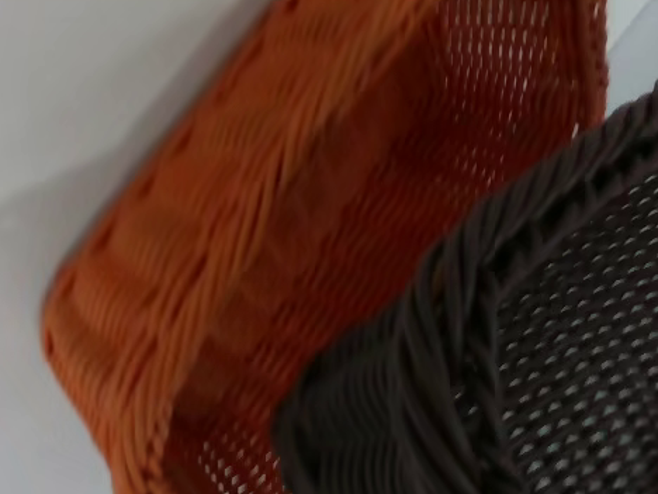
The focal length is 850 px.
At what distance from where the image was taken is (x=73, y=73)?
0.296 meters

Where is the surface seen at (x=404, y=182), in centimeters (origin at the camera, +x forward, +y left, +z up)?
(47.6, -4.2, 3.6)

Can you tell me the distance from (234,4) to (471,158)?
184 millimetres

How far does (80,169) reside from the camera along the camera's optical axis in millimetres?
311

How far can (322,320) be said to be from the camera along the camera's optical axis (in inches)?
17.44

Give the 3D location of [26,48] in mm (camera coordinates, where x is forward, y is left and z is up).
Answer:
(279, 98, 64)

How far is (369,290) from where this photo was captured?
0.453 metres

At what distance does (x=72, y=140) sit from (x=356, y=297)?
0.629 feet

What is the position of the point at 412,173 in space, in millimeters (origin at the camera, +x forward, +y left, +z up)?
(477, -47, 41)

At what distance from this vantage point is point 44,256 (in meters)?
0.312

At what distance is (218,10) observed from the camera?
0.335 m

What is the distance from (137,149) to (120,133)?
0.010m

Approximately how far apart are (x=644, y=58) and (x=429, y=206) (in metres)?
0.360

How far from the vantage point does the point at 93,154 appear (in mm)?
313

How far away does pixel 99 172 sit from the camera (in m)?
0.318

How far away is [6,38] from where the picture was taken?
0.272 meters
